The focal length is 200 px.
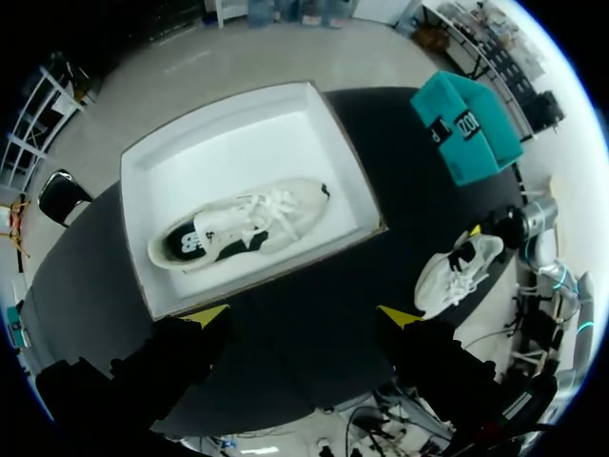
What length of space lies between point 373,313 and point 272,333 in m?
0.20

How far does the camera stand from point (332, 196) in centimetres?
37.4

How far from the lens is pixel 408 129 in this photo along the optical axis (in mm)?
419

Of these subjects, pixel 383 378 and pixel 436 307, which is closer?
pixel 436 307

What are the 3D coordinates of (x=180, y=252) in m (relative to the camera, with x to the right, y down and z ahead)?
(-0.203, 0.032, 0.283)

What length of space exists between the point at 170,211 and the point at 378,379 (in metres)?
0.58

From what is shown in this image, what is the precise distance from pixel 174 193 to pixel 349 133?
38.4 centimetres

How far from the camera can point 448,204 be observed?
1.374 ft

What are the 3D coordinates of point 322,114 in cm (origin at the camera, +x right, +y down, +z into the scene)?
(3.1, -21.1, 31.3)

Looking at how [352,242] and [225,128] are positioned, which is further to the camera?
[225,128]

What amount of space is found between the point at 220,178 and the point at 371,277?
1.139 feet

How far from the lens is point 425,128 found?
430 millimetres

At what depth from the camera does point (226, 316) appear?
0.330 feet

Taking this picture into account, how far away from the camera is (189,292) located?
0.32 meters

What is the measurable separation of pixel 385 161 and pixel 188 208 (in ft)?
1.37

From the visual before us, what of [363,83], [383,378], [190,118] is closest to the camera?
[190,118]

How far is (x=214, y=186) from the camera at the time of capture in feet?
1.12

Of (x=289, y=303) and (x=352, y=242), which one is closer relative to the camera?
(x=352, y=242)

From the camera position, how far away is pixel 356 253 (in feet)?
1.22

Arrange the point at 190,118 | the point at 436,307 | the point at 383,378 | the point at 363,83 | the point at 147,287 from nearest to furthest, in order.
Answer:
1. the point at 147,287
2. the point at 190,118
3. the point at 436,307
4. the point at 383,378
5. the point at 363,83

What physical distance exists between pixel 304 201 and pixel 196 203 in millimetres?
206

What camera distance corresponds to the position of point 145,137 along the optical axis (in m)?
0.23

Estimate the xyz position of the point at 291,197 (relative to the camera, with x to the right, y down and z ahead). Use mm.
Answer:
(-18, -49, 272)
